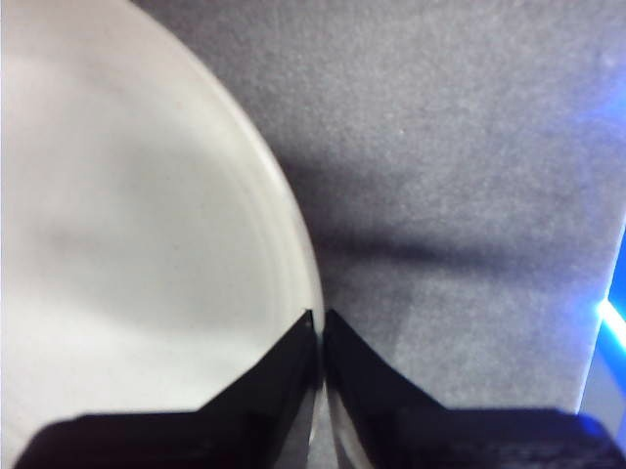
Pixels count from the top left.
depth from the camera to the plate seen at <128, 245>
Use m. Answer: 0.154 metres
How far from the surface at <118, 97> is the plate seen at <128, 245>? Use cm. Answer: 4.9 centimetres
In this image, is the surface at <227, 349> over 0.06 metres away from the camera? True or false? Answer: true
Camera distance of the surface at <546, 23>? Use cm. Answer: 13.4 centimetres
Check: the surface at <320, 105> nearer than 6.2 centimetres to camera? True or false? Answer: false
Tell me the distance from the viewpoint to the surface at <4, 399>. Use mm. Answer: 170 millimetres
